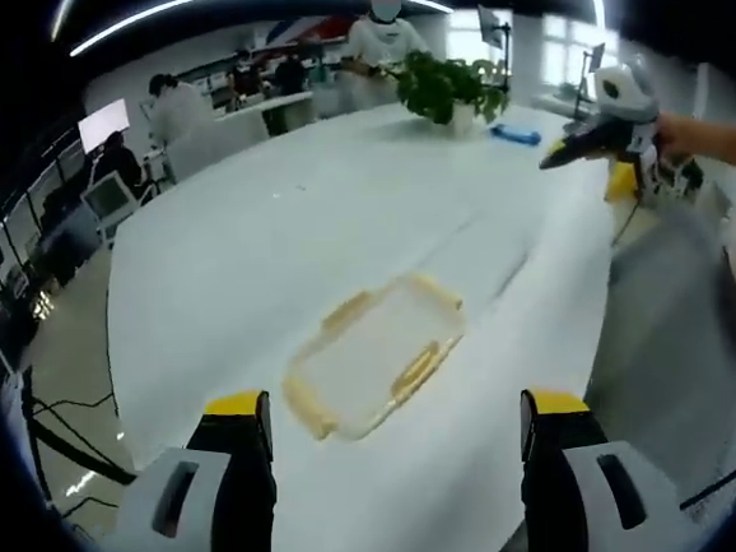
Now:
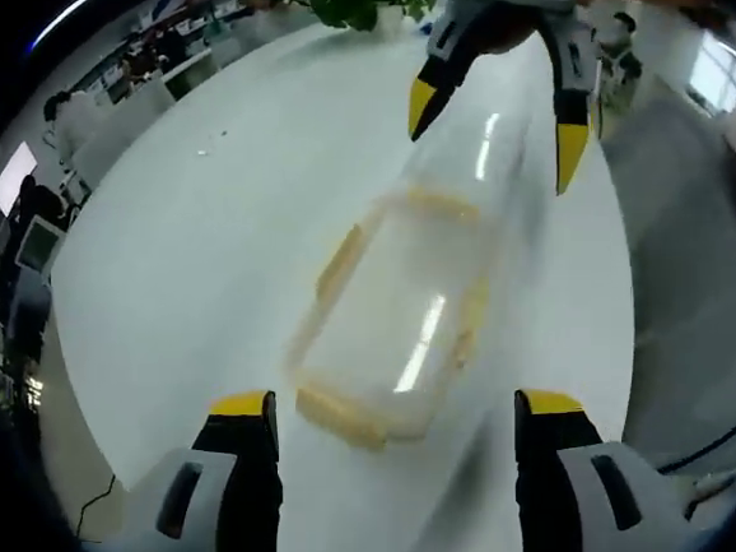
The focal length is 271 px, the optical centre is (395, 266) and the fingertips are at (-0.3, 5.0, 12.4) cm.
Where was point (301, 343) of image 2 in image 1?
[300, 355]
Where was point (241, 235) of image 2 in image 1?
[287, 269]
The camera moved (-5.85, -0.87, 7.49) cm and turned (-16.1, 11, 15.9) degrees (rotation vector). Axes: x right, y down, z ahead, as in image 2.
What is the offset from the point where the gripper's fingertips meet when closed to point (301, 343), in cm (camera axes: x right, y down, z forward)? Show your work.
Match in image 1: (300, 355)
Lens distortion: too large to triangulate
Depth: about 18.0 cm
Right of the camera: about -6.7 cm
Down from the camera: about 5.5 cm
Offset = (right, down, depth) - fingertips = (-6.7, 5.5, 18.0) - (-0.3, 5.0, 12.4) = (-6.4, 0.5, 5.6) cm
Would the fingertips close on that exact spot? no
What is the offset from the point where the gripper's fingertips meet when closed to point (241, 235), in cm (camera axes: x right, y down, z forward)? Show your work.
Match in image 1: (287, 269)
Lens distortion: too large to triangulate
Depth: about 23.2 cm
Right of the camera: about -15.0 cm
Down from the camera: about -3.1 cm
Offset = (right, down, depth) - fingertips = (-15.0, -3.1, 23.2) - (-0.3, 5.0, 12.4) = (-14.7, -8.1, 10.8) cm
Would the fingertips close on that exact spot? no
